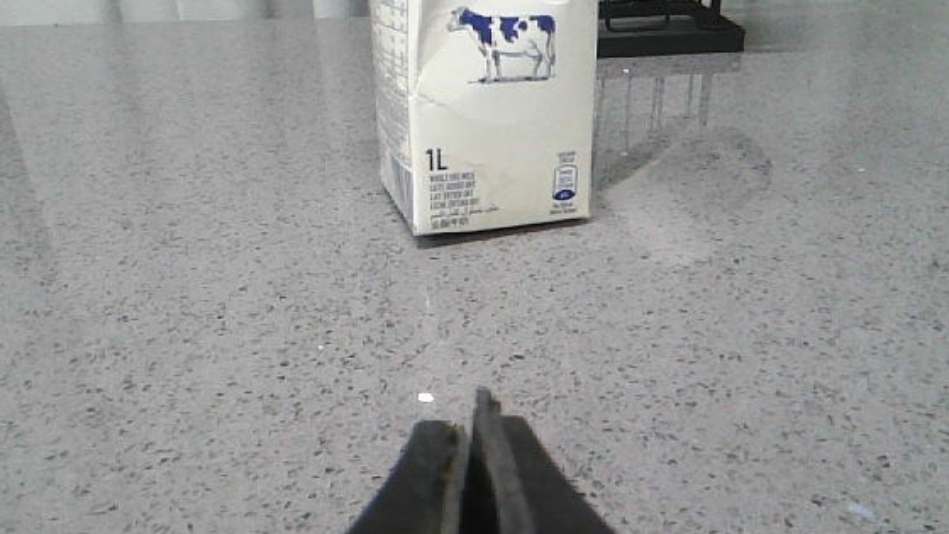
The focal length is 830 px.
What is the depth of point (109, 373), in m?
0.255
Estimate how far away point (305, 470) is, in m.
0.214
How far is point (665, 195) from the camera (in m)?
0.364
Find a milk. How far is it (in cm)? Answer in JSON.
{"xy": [482, 0], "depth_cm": 28.8}
